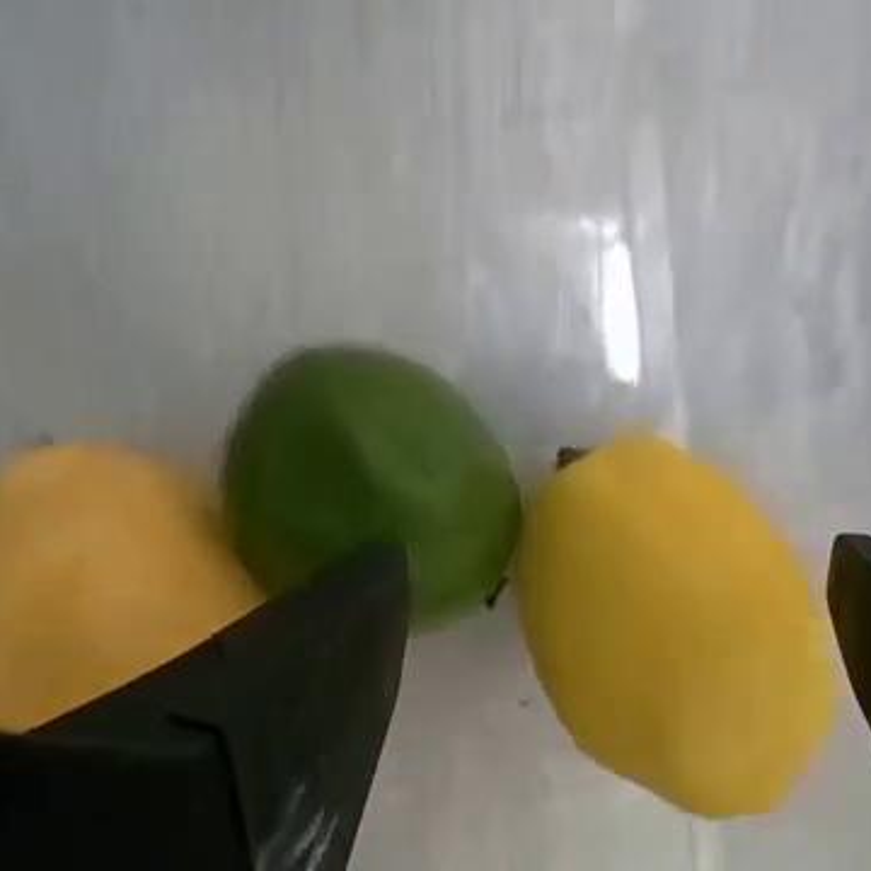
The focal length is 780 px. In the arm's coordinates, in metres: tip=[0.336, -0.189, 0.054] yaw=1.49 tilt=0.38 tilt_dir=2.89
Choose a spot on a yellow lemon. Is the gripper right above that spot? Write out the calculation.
Yellow lemon: at (678, 618)
Going straight down, the gripper lands at: (594, 551)
Offset right in the picture ≈ 0.013 m
Offset up in the picture ≈ -0.010 m
Picture right, in the arm's axes = (cos(yaw), sin(yaw)) = (cos(1.49), sin(1.49)) = (0.081, 0.997)
Picture up, in the arm's axes = (-sin(yaw), cos(yaw)) = (-0.997, 0.081)
Move = offset right × picture right + offset up × picture up = 0.013 × (0.081, 0.997) + (-0.010) × (-0.997, 0.081) = (0.011, 0.012) m
Target = tip + move = (0.336, -0.189) + (0.011, 0.012) = (0.347, -0.177) m
Length of the move = √(0.011² + 0.012²) = 0.016 m
Lined up (within 0.02 m)? 0.016 < 0.02, so yes
